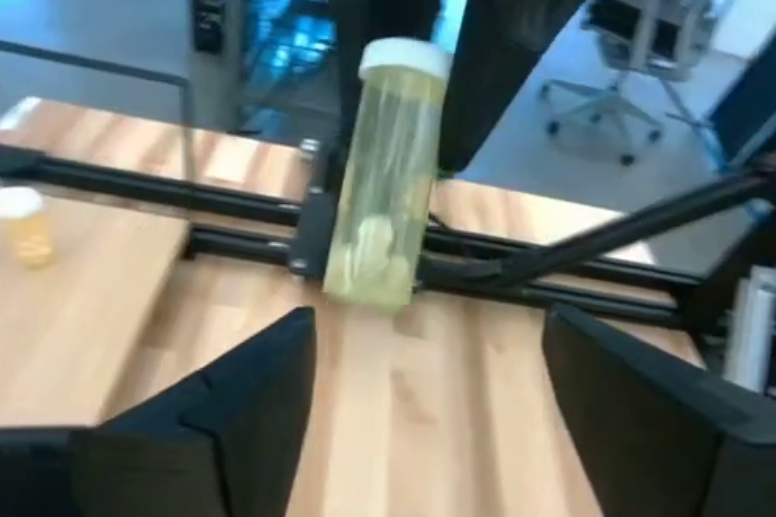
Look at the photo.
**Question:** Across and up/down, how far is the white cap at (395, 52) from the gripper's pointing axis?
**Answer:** left by 8 mm, up by 56 mm

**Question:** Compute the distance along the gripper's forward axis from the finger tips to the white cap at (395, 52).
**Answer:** 30 mm

